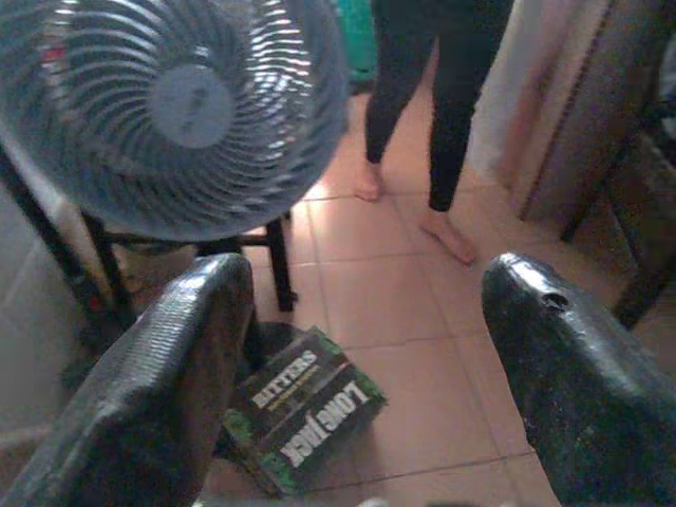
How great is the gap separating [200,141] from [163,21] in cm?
7.6

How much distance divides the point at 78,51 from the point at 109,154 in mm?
66

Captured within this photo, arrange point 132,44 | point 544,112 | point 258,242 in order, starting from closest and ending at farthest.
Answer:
1. point 132,44
2. point 258,242
3. point 544,112

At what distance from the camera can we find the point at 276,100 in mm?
324

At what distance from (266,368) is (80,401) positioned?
27.32 inches

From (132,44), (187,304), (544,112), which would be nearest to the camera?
(187,304)

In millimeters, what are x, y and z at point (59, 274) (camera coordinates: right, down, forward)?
(-530, 39, 807)

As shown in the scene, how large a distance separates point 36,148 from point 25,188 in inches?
19.42

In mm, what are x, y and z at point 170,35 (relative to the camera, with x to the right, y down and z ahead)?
(-110, -141, 277)

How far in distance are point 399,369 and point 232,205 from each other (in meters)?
0.65

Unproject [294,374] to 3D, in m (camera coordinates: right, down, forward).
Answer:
(-0.079, 0.202, 0.721)

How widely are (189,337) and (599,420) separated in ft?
0.20

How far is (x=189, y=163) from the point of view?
0.32 meters

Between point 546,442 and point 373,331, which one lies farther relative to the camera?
point 373,331

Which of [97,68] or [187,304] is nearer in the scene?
[187,304]

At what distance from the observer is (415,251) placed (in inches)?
43.01

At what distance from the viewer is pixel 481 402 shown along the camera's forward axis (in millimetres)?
852

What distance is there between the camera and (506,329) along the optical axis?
8.8 cm

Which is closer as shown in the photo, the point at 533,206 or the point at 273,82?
the point at 273,82

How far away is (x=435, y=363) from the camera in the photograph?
89.7 cm

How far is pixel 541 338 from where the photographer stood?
74 millimetres

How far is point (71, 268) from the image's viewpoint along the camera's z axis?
29.27 inches

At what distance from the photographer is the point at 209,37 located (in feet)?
0.94
